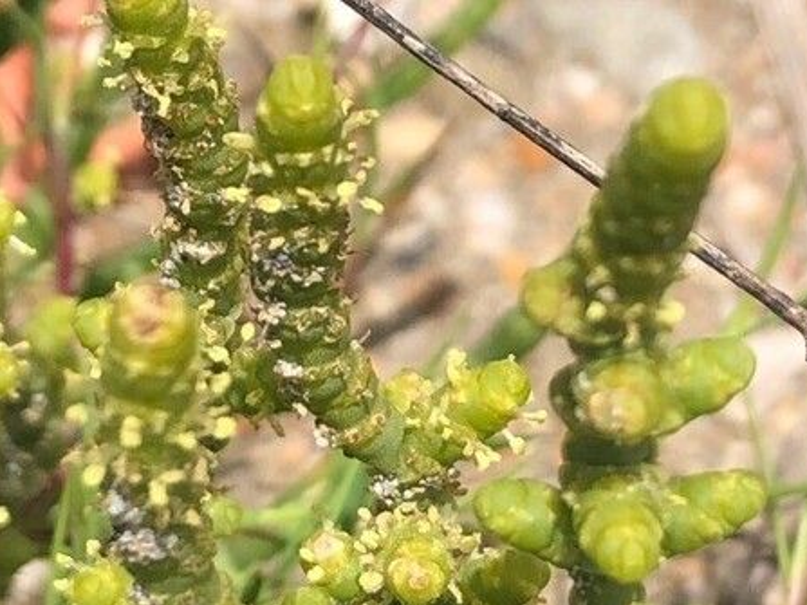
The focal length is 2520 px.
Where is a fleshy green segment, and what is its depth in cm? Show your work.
Location: (309, 266)
Edge pixels: (287, 60), (352, 454)
Size in the image = √((352 − 287)² + (454 − 60)²) = 399 px
Physical size ≈ 1.9 cm
Distance from the camera = focal length × physical size / size in the image = 2520 × 1.9 / 399 = 12.0 cm
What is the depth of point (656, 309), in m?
0.106
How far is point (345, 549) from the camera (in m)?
0.130
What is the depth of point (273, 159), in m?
0.113
